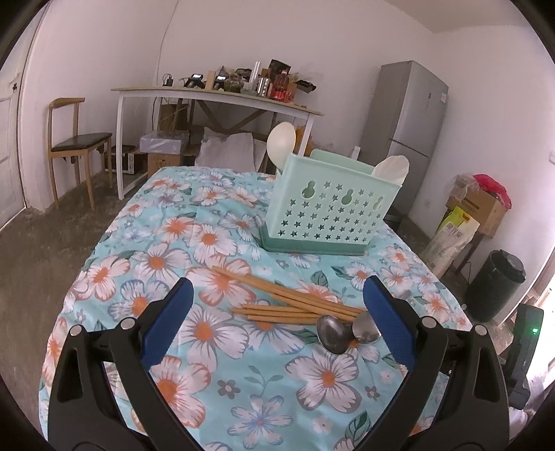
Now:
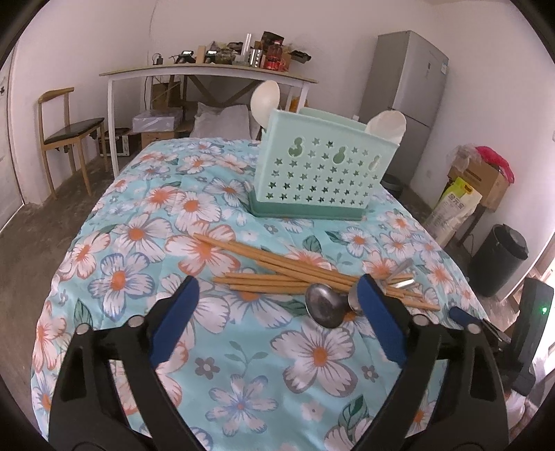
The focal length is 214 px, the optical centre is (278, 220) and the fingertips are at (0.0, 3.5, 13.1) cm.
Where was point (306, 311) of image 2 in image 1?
[316, 339]
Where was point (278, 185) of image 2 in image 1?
[289, 223]
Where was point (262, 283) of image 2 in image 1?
[276, 314]
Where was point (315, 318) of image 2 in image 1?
[324, 345]
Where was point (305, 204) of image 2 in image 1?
[313, 241]
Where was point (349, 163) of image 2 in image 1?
[356, 204]
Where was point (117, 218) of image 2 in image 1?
[134, 243]
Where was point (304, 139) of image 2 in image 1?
[317, 182]
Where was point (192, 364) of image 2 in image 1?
[215, 386]
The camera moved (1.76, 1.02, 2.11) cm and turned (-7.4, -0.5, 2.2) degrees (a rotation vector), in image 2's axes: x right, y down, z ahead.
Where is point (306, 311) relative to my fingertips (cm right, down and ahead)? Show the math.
Match in image 1: (316, 339)
Lens distortion: too large to triangulate
Depth by eye: about 17.4 cm
Right of the camera: about 2.4 cm
Down from the camera: about 7.9 cm
Offset = (right, down, depth) - fingertips = (2.4, 7.9, 17.4) - (0.0, 3.5, 13.1) = (2.4, 4.4, 4.3) cm
Is that point where the fingertips would close? no
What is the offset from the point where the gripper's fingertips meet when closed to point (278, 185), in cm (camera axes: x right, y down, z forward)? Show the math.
Match in image 1: (289, 223)
Lens distortion: small
Corrected for the turn = (289, 223) rotated by (7.4, 0.5, -2.2) degrees = (291, 195)
Shift in x = 291 - 278 = 13 px
Pixels from centre = 291 - 278 = 13 px
Depth = (focal length * move right - pixels from centre * move ahead) / shift = (214 * 1.76 - 13 * 2.11) / 13 = (376.64 - 27.43) / 13 = 349.21 / 13 = 26.9 cm
Right of the camera = (x - centre x) * depth / focal length = (278 - 278) * 26.9 / 214 = 0.0 cm
Down from the camera = (y - centre y) * depth / focal length = (185 - 220) * 26.9 / 214 = -4.4 cm
Offset = (right, down, depth) - fingertips = (0.0, -4.4, 26.9) - (0.0, 3.5, 13.1) = (0.0, -7.9, 13.8) cm
Is that point where the fingertips would close? no
